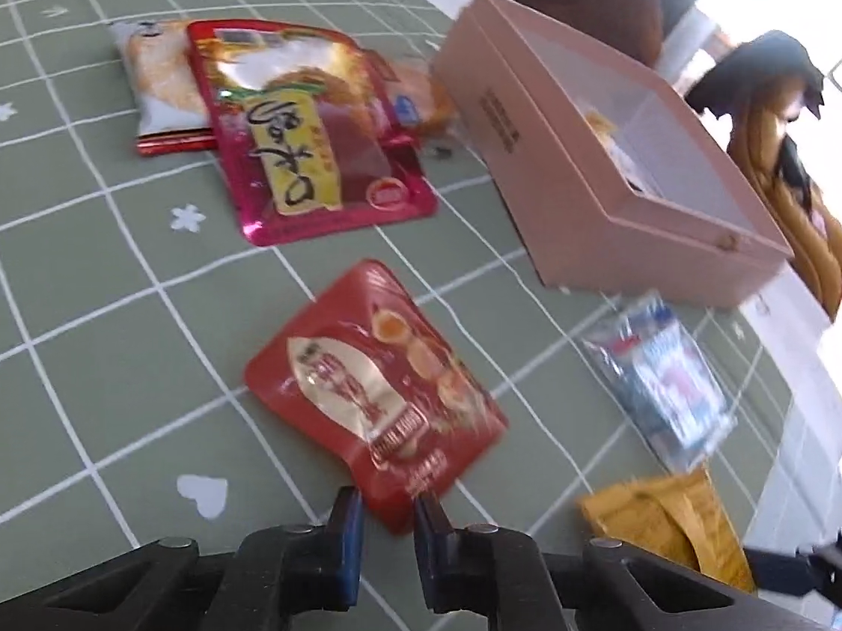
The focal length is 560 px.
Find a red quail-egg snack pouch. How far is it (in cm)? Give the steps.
Location: (358, 373)
Opposite edges: (301, 311), (462, 472)
Size in the image = √((462 − 301)² + (472 − 311)²) = 228 px
True size ≈ 7.6 cm
Distance = focal length × true size ÷ size in the image = 560 × 7.6 ÷ 228 = 18.7 cm
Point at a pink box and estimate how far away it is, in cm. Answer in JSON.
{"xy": [524, 79], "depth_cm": 27.4}
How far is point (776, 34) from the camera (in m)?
1.31
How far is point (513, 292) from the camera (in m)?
0.26
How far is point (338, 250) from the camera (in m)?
0.23
